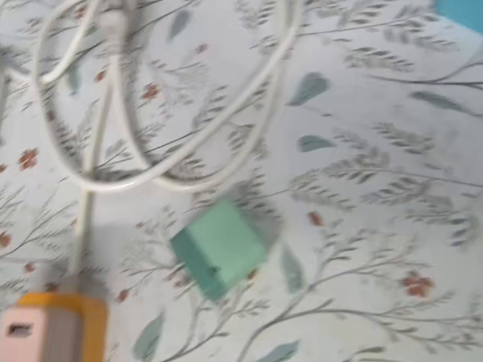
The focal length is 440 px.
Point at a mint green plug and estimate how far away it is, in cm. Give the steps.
Pixel: (220, 248)
Edges: (189, 273), (251, 225)
Apparent span = √((251 - 189)² + (273 - 225)²) = 78 px
Real span ≈ 4.5 cm
Depth = focal length · real span / apparent span = 440 · 4.5 / 78 = 25.4 cm
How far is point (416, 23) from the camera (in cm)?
31.3
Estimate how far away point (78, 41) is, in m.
0.350
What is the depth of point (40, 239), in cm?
32.0
